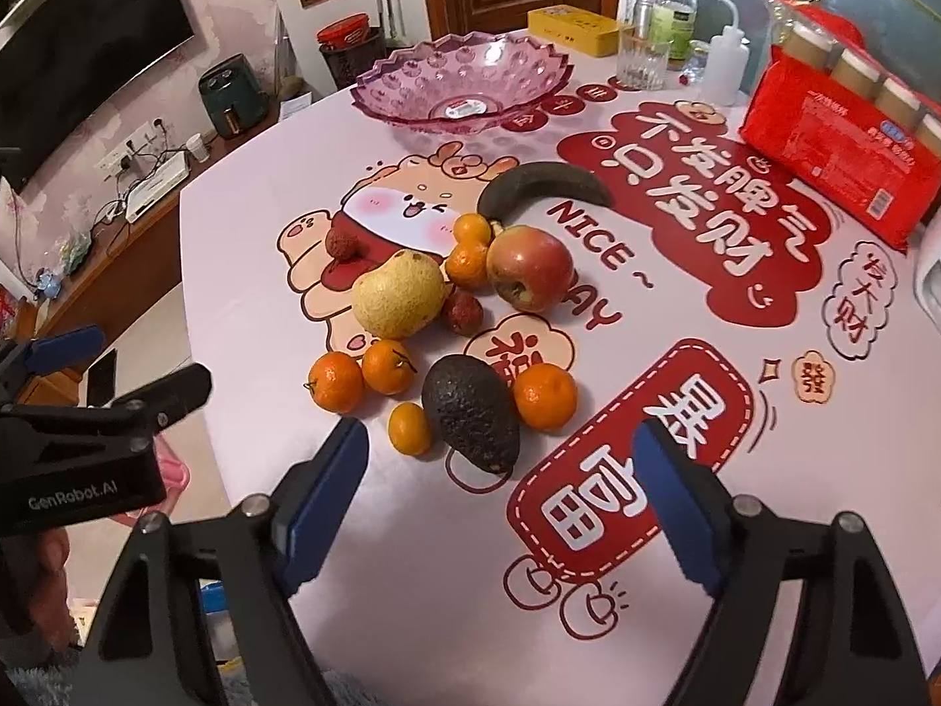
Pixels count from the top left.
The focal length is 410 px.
Question: If a vertical line swept across the image from left to right, which would it hit last: the blackened banana seen at (544,192) or the lone lychee seen at (341,243)?
Answer: the blackened banana

Question: Turning the picture a quarter turn clockwise, is the worktop seen at (380,526) then above or below the red apple seen at (530,268)?
Answer: above

Question: With y pointing up, when moving the mouse from the larger orange seen at (546,395) to the blackened banana seen at (544,192), is the vertical offset negative or positive?
Answer: positive

Question: If the arm reached for the image centre instead of the bottle seen at (675,20), which way would it need to shift to reach the bottle seen at (675,20), right or left?
Answer: right

Question: Knock the bottle seen at (675,20) into the dark avocado seen at (471,412): which way does the dark avocado seen at (471,412) go on camera, left or right?
Answer: left

